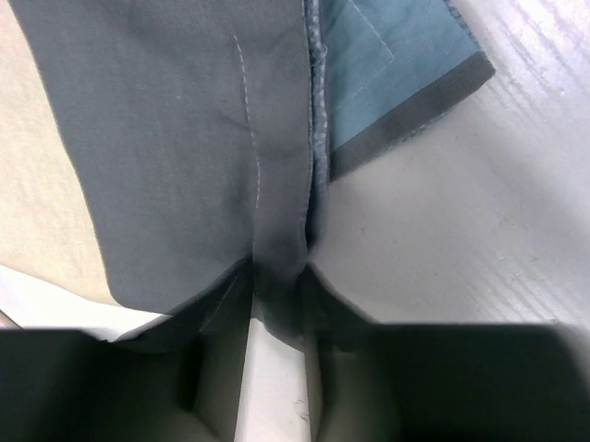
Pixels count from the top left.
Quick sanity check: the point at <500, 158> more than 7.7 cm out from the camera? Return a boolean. True
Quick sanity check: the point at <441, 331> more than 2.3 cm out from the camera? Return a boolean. True
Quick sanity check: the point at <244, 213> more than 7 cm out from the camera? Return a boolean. True
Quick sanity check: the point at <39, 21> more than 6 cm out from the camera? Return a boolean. True
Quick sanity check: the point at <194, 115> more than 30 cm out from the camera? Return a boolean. False
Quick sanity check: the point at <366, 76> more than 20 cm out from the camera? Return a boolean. False
